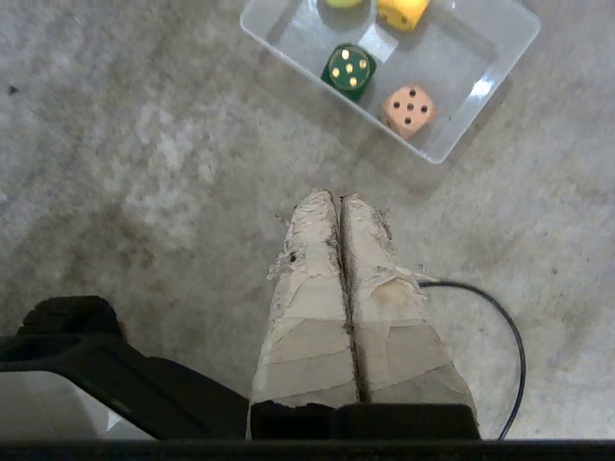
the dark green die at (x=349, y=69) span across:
2.0 in
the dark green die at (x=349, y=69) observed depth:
17.8 in
